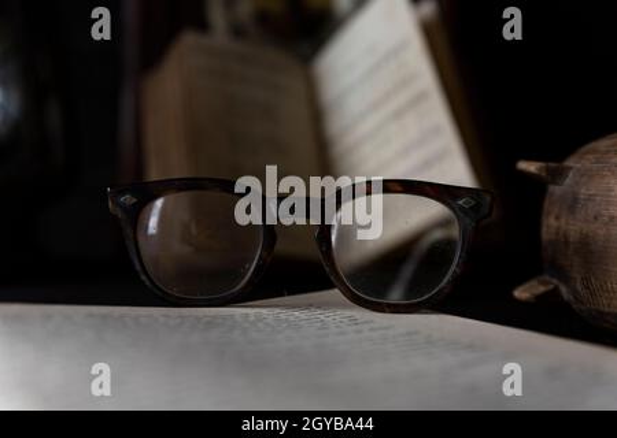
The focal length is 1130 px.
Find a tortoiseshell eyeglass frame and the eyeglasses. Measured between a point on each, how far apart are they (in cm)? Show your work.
Tortoiseshell eyeglass frame: pixel (436, 192), depth ≈ 41.0 cm
Eyeglasses: pixel (237, 255), depth ≈ 41.7 cm
Gap across the image ≈ 7.6 cm
Depth gap = 41.7 - 41.0 = 0.7 cm
Straight-line distance = √(gap across the image² + depth gap²) = √(7.6² + 0.7²) = 7.6 cm
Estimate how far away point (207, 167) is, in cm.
49.9
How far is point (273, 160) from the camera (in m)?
0.525
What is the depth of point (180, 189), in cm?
41.6
